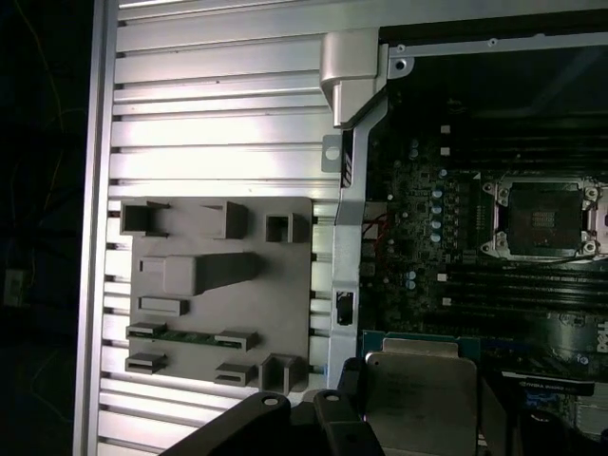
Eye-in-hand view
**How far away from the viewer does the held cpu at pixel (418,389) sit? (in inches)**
That's 4.6 inches.

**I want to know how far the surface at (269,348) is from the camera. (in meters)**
It's 0.399 meters away.

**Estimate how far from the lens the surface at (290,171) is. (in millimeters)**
403 millimeters, roughly.

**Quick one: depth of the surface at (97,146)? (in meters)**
About 0.465 meters from the camera.

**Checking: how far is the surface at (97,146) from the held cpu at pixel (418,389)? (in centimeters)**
Roughly 48.0 centimeters.

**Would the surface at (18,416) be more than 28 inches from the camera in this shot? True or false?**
true

